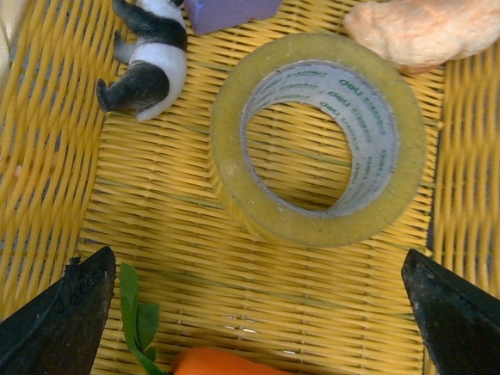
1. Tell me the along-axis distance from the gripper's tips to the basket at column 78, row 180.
roughly 9.2 centimeters
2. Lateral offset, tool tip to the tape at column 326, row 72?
right by 4.4 centimeters
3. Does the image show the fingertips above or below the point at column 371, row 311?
above
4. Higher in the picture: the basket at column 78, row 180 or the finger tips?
the basket at column 78, row 180
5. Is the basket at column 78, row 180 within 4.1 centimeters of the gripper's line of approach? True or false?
false
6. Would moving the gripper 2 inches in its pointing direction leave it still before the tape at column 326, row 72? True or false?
true
